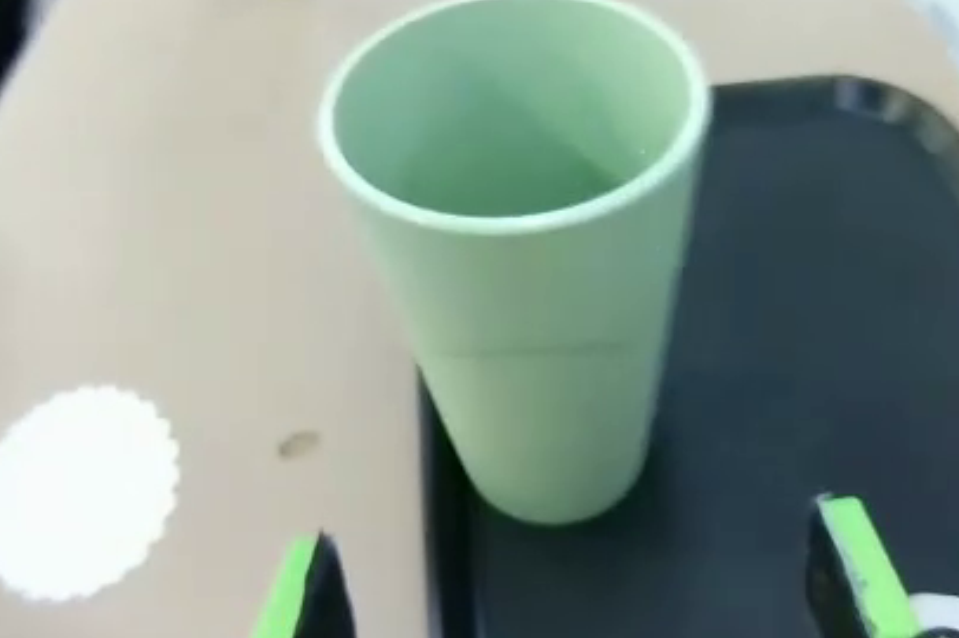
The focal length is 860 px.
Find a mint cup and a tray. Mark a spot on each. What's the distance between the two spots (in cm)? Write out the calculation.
Mint cup: at (513, 135), depth: about 24.4 cm
Tray: at (875, 348), depth: about 32.2 cm
Gap in the image plane: about 15.9 cm
Depth gap = 32.2 - 24.4 = 7.8 cm
Distance = sqrt(gap in the image plane^2 + depth gap^2) = sqrt(15.9^2 + 7.8^2) = 17.7 cm
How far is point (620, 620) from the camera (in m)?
0.261
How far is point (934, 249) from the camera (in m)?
0.353
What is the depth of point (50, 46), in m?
0.542
